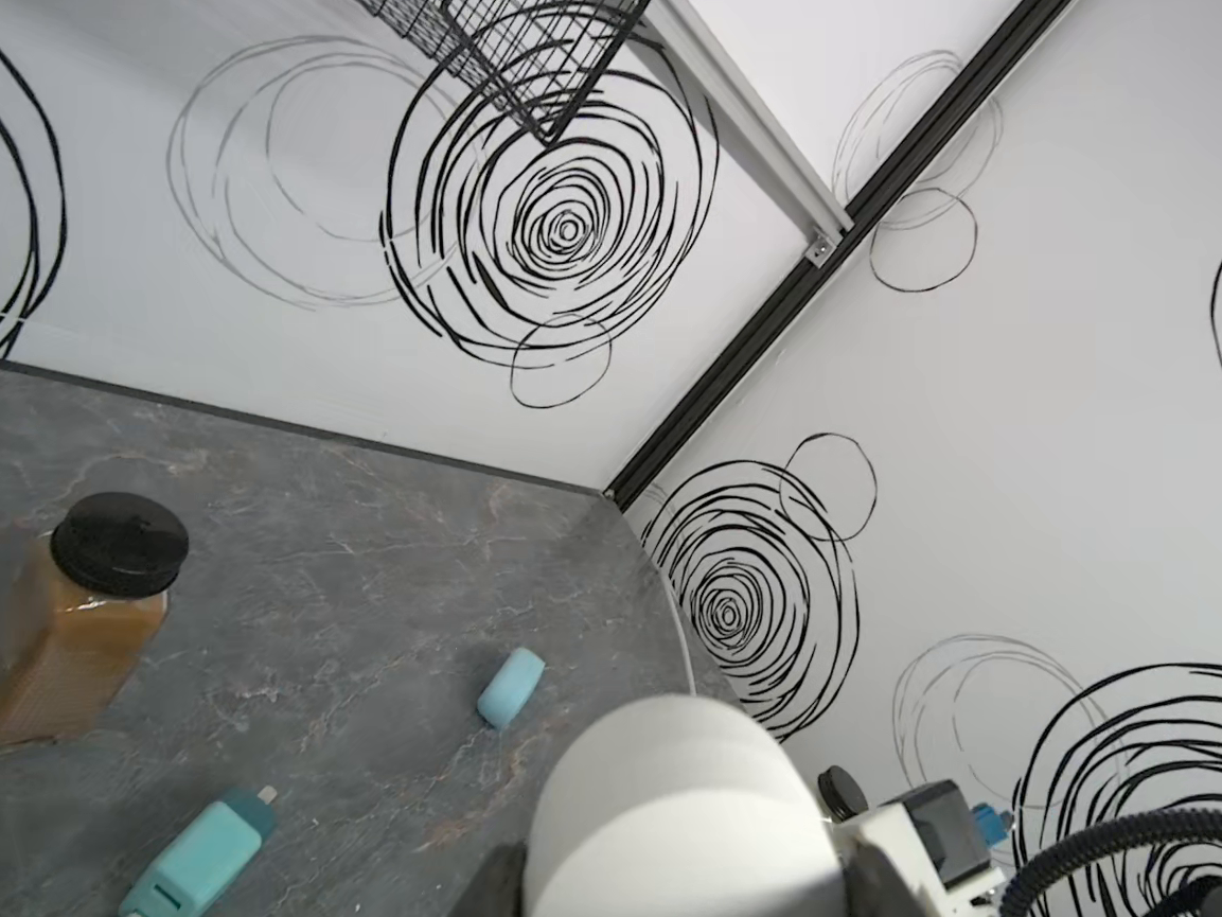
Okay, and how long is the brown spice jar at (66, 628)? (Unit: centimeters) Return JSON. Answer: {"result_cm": 11.2}
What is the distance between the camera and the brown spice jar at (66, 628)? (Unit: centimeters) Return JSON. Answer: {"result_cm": 27.2}
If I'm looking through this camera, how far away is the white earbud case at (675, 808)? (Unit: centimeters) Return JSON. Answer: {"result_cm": 8.1}
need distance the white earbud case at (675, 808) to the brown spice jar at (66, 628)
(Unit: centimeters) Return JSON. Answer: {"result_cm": 30.4}
